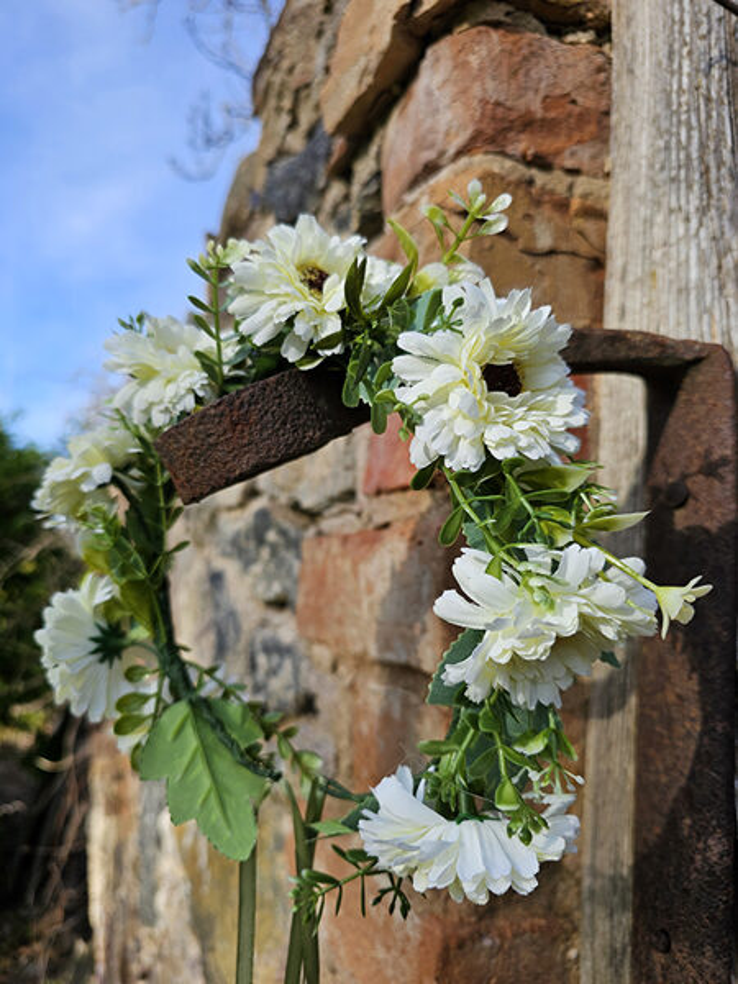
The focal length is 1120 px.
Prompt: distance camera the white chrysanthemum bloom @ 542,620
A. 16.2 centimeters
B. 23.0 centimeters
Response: B. 23.0 centimeters

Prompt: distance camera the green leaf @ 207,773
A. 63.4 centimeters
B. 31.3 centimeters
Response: B. 31.3 centimeters

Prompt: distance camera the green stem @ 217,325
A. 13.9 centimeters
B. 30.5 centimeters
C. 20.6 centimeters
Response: B. 30.5 centimeters

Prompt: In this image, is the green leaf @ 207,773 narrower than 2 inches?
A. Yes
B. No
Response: A. Yes

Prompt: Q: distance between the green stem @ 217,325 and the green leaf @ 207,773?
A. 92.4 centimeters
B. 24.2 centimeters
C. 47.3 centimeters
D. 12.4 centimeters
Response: D. 12.4 centimeters

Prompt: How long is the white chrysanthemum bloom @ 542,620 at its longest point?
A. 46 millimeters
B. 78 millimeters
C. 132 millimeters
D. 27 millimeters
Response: A. 46 millimeters

